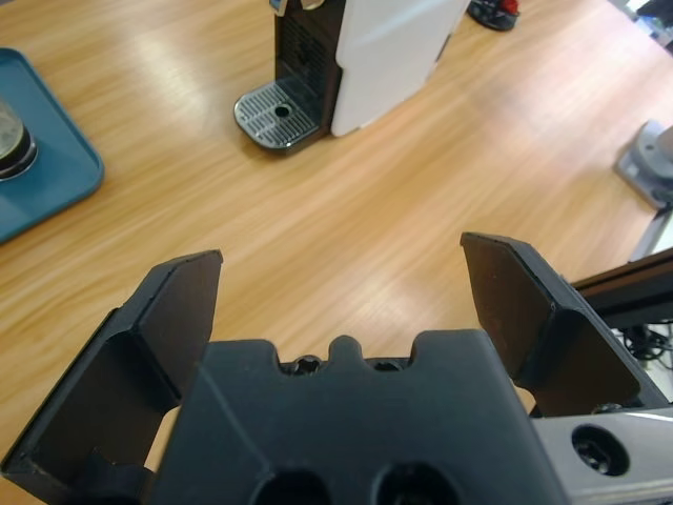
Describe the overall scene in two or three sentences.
A black two-fingered gripper reaches over a light wood-grain tabletop. A white and dark machine with a slotted drip tray stands near the top, and a blue tray holding a round object is at the left. A small black and red item sits near the top edge, and a grey base is partly visible at the right.
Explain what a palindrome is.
A palindrome is a word or phrase that reads the same forwards and backwards, such as "level".
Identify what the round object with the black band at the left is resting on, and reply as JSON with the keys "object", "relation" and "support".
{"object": "round object with black band", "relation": "on", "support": "blue tray"}
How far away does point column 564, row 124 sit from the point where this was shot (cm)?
It's 49.6cm away.
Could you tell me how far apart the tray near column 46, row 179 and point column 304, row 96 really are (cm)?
About 27.9cm, straight-line.
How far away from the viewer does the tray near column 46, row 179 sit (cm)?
About 30.6cm from the camera.
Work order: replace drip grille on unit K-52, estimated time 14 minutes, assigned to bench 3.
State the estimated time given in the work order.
The estimated time is 14 minutes.
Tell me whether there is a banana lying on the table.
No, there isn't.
